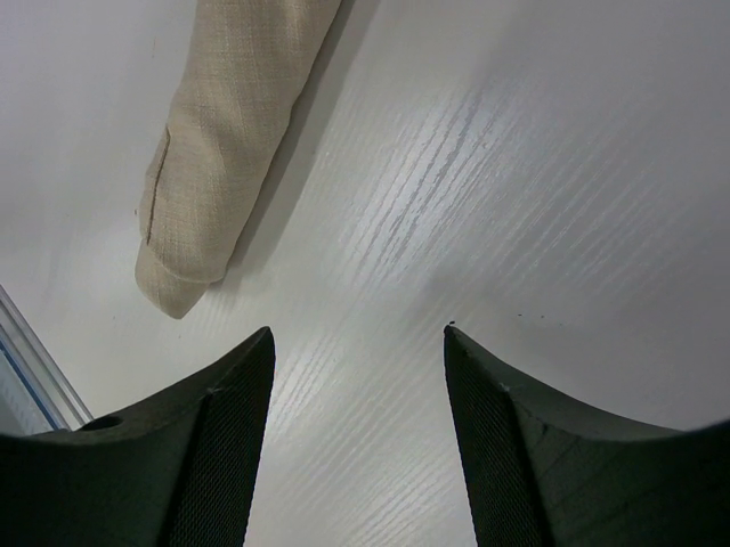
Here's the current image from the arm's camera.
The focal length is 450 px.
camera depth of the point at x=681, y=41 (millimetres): 118
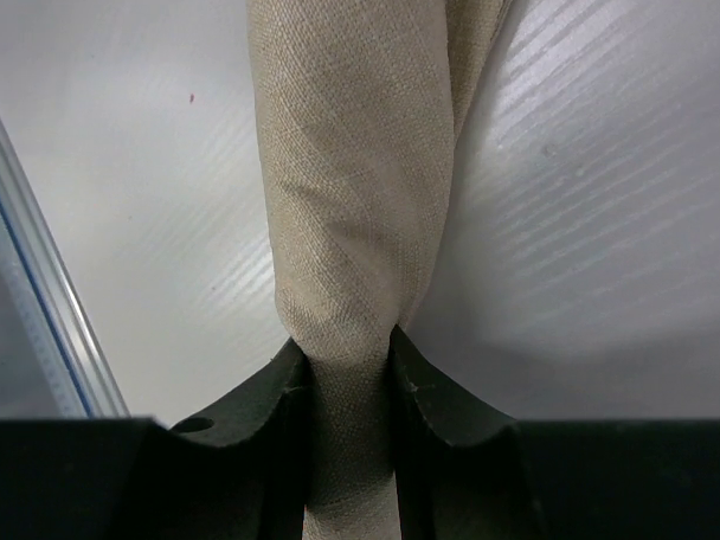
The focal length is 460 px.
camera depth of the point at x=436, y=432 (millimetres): 67
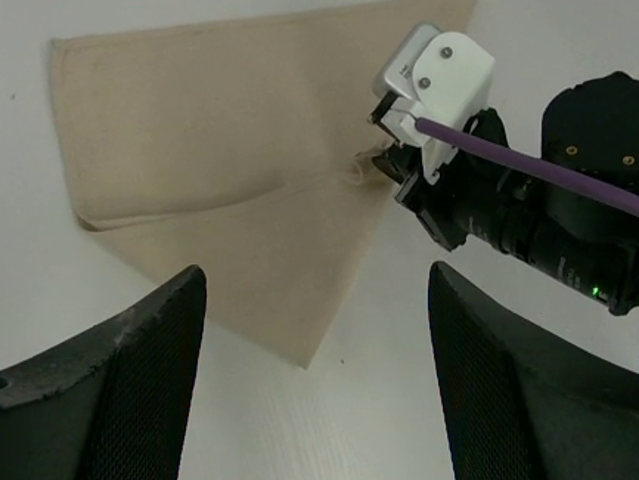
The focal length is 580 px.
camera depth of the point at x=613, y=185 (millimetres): 236
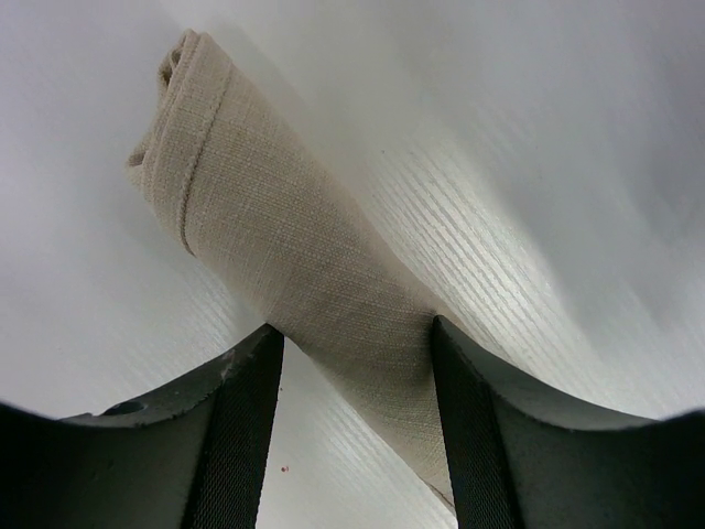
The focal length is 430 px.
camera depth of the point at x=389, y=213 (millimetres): 161
